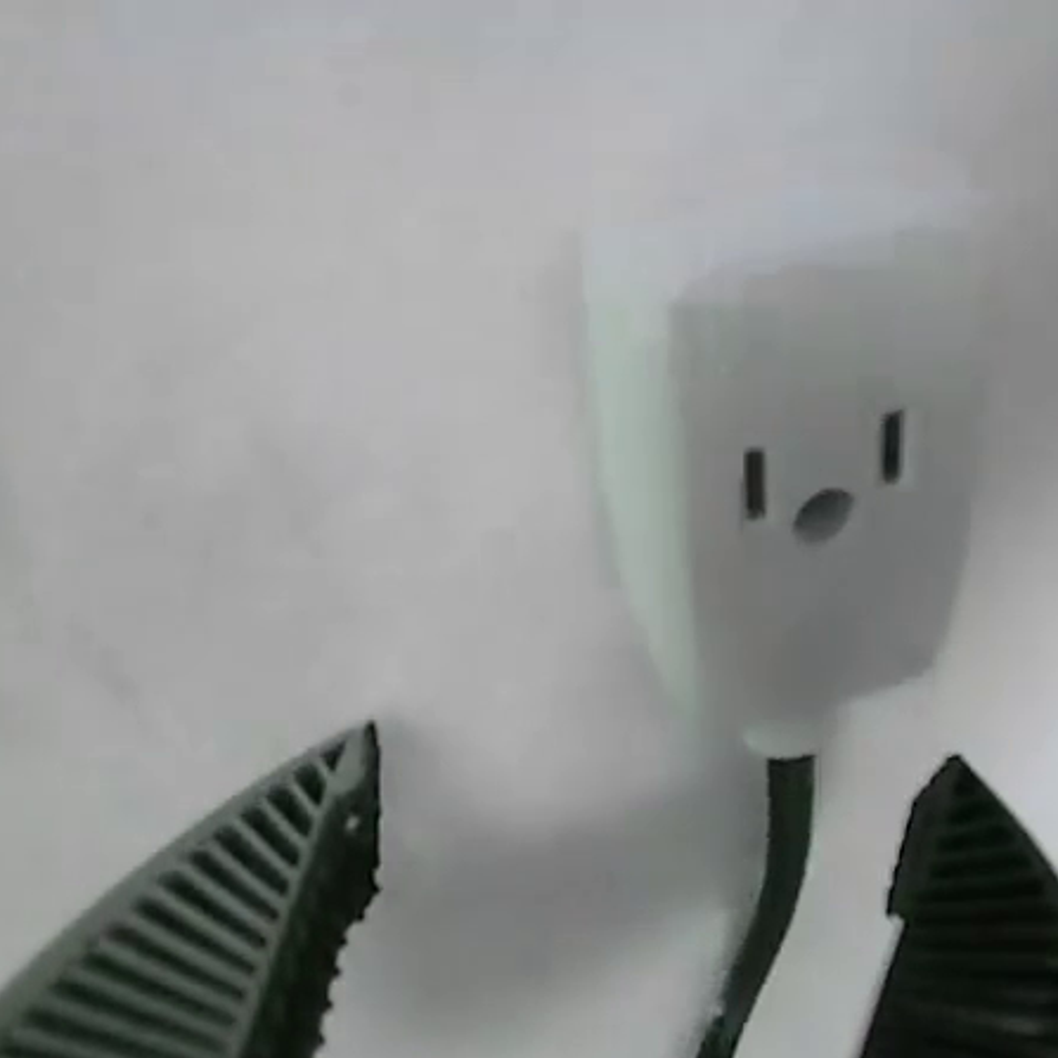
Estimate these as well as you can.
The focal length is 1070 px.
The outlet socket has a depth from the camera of 116 mm.
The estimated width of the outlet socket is 40 mm.
